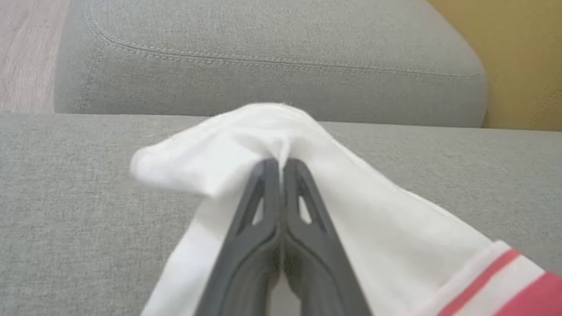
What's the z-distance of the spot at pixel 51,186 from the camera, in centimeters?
About 21.1 cm.

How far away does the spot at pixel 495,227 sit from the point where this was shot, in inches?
About 10.3 in.

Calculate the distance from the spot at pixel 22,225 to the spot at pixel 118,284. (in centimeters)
About 5.8 cm.

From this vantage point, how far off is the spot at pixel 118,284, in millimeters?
About 179 mm.

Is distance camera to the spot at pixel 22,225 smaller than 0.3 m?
Yes.

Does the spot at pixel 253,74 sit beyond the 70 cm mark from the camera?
No.

